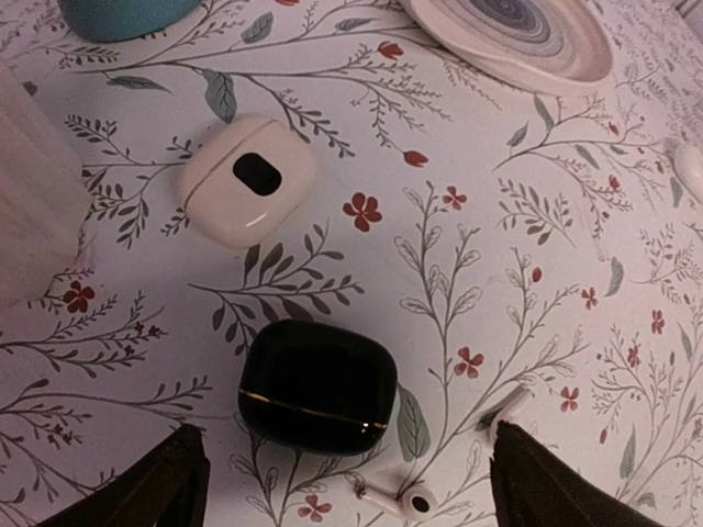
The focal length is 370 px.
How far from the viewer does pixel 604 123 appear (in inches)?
8.46

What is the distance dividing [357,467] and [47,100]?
0.786ft

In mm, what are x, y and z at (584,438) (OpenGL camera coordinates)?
(120, -92, -149)

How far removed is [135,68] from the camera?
16.2cm

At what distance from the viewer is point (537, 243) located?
17.3 cm

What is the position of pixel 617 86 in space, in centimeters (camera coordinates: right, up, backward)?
(22.8, 14.5, -23.6)

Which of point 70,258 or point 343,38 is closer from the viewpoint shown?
point 70,258

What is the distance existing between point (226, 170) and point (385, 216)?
70 millimetres

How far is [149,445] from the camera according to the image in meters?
0.119

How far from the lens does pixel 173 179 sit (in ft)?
0.489

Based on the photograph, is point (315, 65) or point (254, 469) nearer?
point (254, 469)

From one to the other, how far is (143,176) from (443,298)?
5.60 inches

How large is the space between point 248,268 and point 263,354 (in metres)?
0.040

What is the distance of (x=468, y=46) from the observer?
0.170 metres

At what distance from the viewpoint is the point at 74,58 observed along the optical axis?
0.157 m

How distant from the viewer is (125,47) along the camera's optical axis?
0.164m
